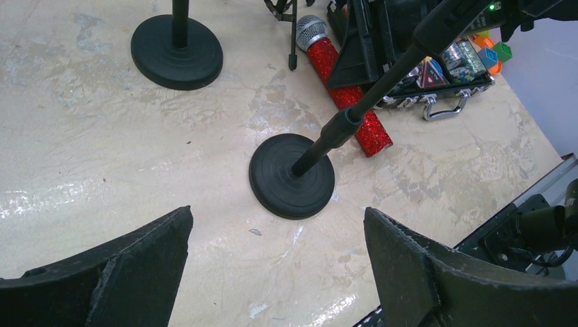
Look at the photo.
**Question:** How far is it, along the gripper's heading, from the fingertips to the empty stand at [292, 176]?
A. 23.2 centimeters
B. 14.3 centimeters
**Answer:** B

